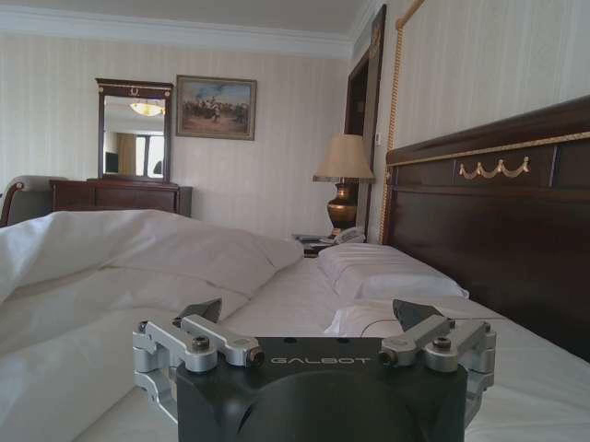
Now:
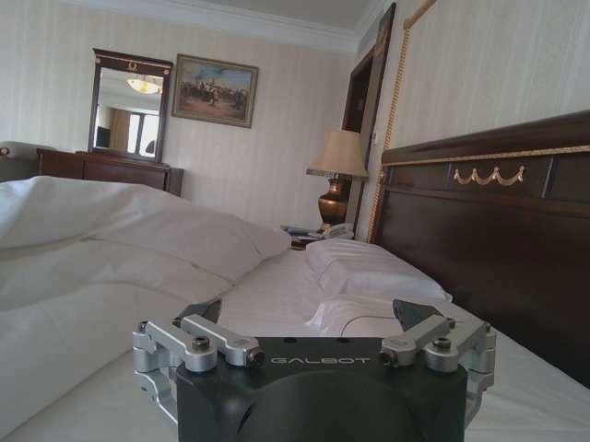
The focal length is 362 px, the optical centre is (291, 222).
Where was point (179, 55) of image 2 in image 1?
[178, 76]
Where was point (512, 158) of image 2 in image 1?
[515, 150]
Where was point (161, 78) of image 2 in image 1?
[163, 100]
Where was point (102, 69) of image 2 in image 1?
[106, 97]
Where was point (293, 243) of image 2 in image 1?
[306, 251]
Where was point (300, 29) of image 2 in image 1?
[294, 39]
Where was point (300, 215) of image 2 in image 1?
[311, 222]
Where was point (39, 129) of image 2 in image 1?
[50, 161]
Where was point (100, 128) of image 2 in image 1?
[108, 154]
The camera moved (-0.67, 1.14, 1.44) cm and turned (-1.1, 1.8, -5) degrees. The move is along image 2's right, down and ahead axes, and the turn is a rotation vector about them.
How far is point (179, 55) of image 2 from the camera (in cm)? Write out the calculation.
Match in image 1: (178, 76)
Lens distortion: small
Without the rotation = (178, 76) rotated by (1.1, -1.8, 5) degrees = (178, 56)
Parallax in x = 178 − 179 = -1 px, too small to triangulate
Depth by eye ≈ 353.1 cm
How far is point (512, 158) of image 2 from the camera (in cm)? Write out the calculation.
Match in image 1: (515, 150)
Lens distortion: small
Without the rotation = (515, 150) rotated by (1.1, -1.8, 5) degrees = (506, 163)
Parallax in x = 506 − 512 = -6 px, too small to triangulate
Depth by eye ≈ 99.1 cm
